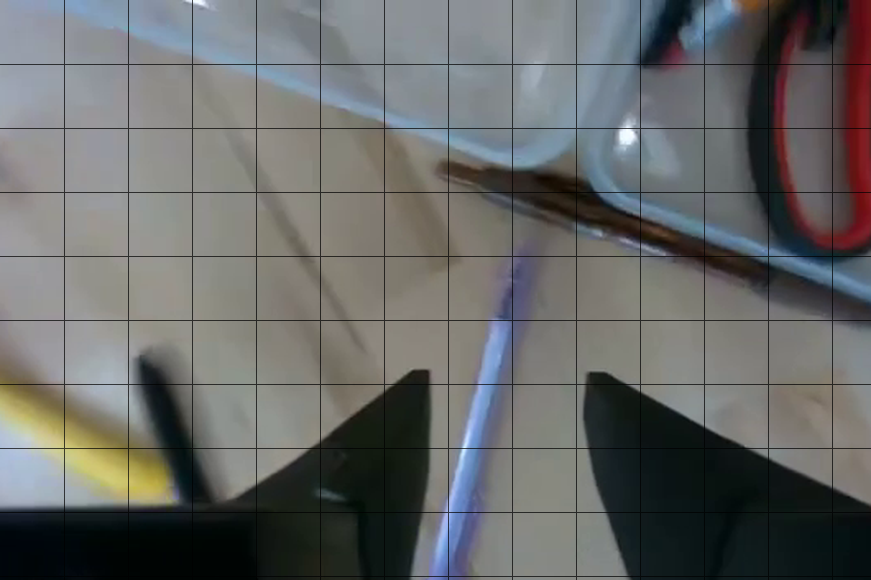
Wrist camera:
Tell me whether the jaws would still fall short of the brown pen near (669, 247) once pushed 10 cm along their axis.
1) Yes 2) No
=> 2)
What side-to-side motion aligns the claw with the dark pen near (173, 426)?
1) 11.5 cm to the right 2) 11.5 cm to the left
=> 2)
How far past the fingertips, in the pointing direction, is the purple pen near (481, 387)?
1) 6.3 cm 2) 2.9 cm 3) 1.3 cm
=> 1)
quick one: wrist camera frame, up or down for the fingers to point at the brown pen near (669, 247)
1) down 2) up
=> 2)
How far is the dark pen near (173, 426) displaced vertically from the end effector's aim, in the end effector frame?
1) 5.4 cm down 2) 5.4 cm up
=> 1)
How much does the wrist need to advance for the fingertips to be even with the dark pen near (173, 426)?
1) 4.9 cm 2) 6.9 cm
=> 2)
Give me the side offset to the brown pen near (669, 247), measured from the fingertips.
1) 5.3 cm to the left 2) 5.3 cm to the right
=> 2)
